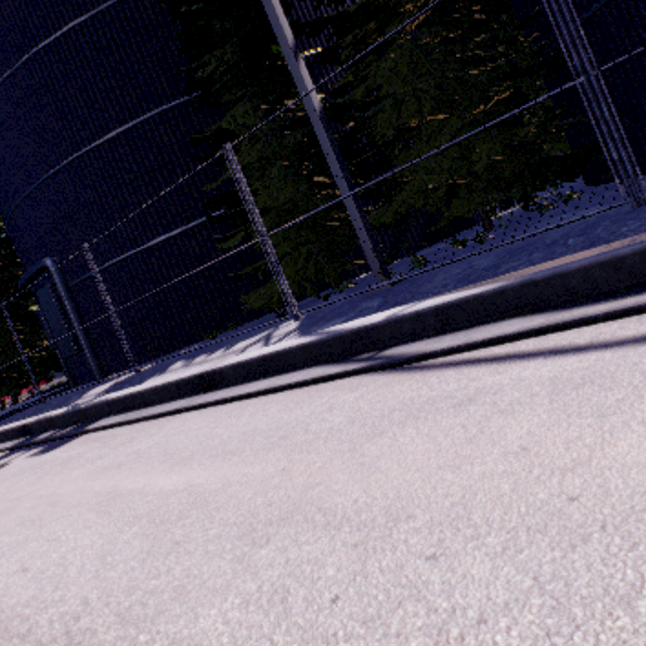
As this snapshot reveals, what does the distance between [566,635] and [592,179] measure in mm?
13456

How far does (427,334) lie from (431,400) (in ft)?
4.33

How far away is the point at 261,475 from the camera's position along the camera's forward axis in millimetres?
2940

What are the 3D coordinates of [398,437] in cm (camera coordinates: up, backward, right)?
(-50, -270, 33)

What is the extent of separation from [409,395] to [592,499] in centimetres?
166

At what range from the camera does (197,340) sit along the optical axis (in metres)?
15.7

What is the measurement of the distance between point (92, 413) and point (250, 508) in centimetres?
596

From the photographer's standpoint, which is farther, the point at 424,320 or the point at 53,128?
the point at 53,128

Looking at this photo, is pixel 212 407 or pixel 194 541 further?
pixel 212 407

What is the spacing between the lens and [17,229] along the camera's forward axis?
18290 millimetres

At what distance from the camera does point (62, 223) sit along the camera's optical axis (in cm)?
1644

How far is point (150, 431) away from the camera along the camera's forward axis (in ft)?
18.1

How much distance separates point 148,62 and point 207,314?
6.82 m

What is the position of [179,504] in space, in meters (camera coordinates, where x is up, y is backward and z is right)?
(-0.91, -3.01, -0.74)

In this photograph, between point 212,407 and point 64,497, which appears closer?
point 64,497

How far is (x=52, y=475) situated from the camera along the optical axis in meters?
5.32

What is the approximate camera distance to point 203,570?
2155 millimetres

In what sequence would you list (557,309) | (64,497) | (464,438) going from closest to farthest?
(464,438)
(557,309)
(64,497)

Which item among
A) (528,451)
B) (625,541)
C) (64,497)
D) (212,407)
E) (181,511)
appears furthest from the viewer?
(212,407)

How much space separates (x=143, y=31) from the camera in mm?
14569

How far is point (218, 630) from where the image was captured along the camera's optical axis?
5.69ft

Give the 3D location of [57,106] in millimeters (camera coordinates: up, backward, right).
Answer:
(6007, -15404, -7391)

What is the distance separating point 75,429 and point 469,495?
6.69 meters
